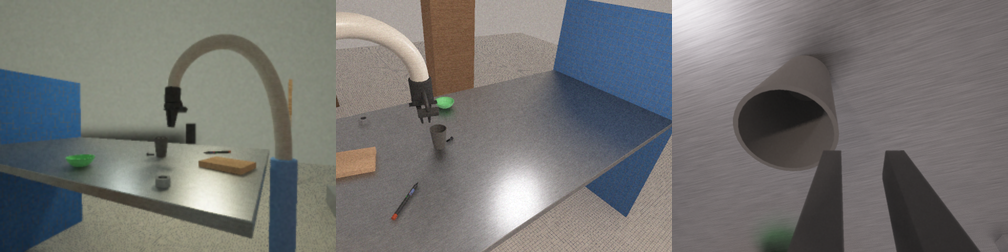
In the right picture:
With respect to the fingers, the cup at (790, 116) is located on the left.
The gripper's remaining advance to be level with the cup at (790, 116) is 10.3 cm.
